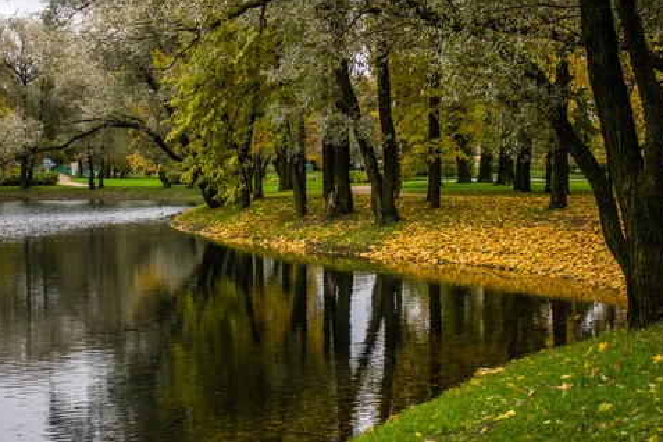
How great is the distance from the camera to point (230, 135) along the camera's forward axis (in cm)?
3588

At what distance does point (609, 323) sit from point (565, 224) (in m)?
10.9

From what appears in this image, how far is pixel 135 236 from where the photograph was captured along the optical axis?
37.8m

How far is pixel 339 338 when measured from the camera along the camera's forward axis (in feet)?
52.5

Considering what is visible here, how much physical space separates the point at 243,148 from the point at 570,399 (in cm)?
2897

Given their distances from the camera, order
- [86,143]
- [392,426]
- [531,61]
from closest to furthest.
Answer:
[392,426] → [531,61] → [86,143]

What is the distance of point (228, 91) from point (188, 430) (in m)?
22.9

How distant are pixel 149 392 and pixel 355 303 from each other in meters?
7.86

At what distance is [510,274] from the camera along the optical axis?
886 inches

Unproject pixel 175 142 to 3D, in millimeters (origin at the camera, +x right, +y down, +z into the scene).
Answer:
(-8631, -4355, 46044)

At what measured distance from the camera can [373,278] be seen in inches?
906

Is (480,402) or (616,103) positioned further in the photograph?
(616,103)

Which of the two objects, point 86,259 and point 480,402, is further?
point 86,259

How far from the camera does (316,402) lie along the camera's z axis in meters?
11.7

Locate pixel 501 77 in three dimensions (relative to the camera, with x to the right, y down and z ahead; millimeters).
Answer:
(2954, -2507, 14542)

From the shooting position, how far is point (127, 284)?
77.7 ft

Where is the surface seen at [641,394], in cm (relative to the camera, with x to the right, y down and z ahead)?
(327, 183, 883)

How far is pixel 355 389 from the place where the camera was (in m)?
12.3

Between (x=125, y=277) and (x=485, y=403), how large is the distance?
1739 cm

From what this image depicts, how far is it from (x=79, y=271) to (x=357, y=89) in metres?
16.2

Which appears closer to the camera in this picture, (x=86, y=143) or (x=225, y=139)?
(x=225, y=139)

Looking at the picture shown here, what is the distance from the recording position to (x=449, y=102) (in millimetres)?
17669

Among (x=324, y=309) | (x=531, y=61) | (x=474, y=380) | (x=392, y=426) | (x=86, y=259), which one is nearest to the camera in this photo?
(x=392, y=426)
